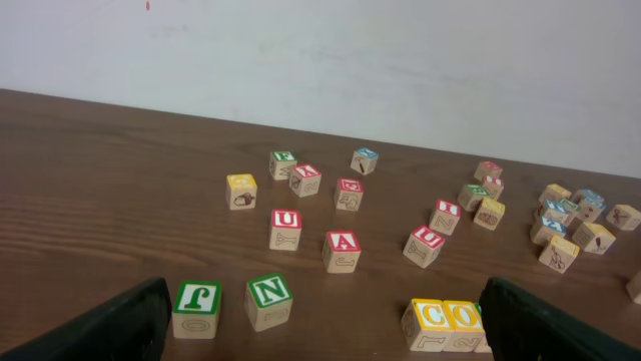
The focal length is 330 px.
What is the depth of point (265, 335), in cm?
26.0
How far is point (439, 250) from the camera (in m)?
0.363
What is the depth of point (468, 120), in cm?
65.3
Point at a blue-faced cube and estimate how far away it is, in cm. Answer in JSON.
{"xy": [366, 156], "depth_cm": 50.7}
